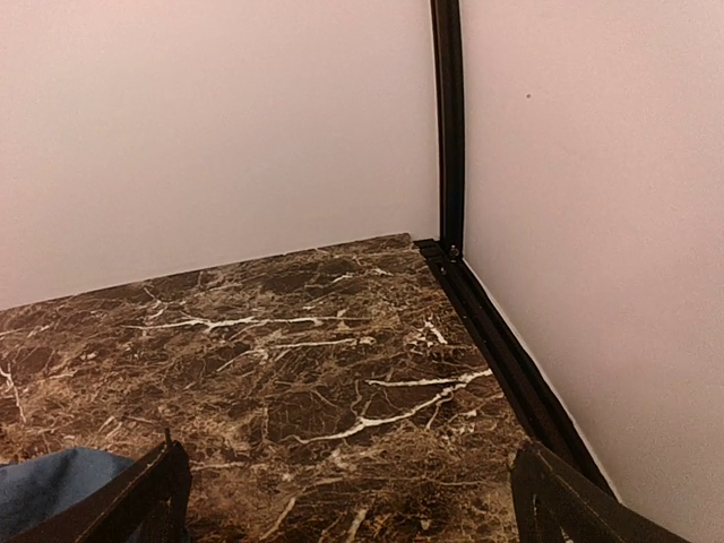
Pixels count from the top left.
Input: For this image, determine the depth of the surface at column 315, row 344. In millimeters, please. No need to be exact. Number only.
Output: 397
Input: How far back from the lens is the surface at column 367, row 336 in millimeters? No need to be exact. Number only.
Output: 399
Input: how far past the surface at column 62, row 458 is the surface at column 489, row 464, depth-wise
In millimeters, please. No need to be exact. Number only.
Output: 102
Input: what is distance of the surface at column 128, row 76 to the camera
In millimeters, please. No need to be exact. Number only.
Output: 413
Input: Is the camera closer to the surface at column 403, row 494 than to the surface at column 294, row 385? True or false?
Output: true
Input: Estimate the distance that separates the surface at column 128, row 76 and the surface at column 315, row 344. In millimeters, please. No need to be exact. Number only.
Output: 426
